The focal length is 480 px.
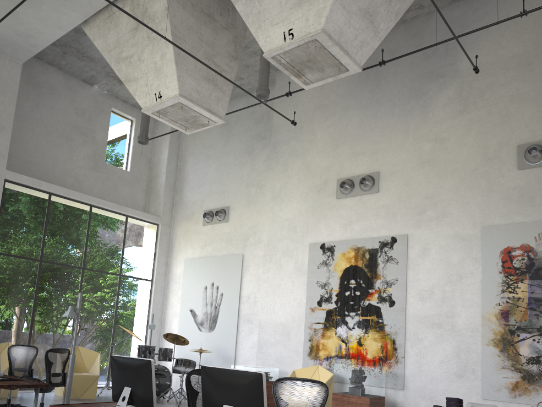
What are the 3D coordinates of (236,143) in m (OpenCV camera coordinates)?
(-1.00, -1.69, 14.23)

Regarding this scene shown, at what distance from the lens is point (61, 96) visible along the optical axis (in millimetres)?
13818

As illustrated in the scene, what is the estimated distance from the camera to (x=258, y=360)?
1107cm

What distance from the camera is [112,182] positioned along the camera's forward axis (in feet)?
48.0

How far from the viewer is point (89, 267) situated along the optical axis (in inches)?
1231

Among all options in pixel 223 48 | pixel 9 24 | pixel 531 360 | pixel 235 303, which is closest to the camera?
pixel 531 360

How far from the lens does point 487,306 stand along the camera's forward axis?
828cm

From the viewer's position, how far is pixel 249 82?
45.4 feet

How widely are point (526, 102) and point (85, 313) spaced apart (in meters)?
27.1

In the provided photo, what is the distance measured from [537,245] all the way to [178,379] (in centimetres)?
977

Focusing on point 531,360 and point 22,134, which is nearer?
point 531,360

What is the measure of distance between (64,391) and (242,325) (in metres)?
4.48

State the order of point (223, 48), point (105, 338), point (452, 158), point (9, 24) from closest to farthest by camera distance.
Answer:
point (452, 158) → point (223, 48) → point (9, 24) → point (105, 338)

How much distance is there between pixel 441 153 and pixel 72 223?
28404 mm

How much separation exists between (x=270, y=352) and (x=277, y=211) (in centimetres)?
343

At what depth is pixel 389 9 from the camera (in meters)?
7.88

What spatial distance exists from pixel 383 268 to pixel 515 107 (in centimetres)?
375

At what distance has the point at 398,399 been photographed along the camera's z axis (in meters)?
8.77

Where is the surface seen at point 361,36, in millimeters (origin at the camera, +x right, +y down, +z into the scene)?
(1385, -2521, 7816)

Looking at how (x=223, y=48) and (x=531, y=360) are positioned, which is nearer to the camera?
(x=531, y=360)

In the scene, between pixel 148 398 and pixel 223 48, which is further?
pixel 223 48

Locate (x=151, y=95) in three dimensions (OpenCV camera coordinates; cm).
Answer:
(-228, -203, 954)

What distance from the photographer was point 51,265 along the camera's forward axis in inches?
1112
